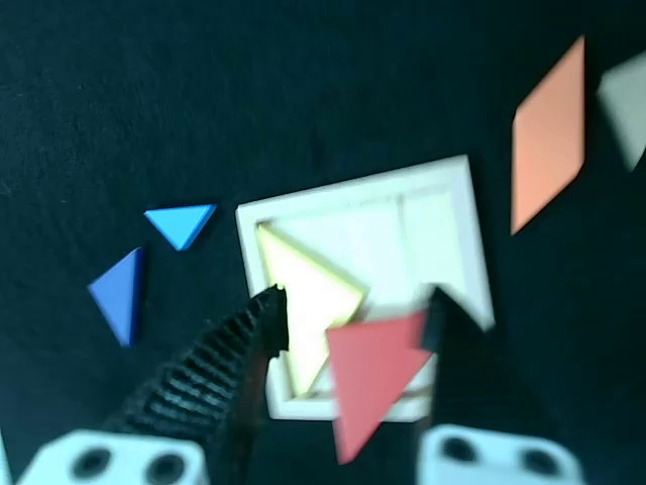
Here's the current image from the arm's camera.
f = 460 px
* **camera-to-orange parallelogram distance (centimetres):** 20
* **the tape camera range (centimetres):** Tape not found
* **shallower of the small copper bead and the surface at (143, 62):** Small copper bead not found
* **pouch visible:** No
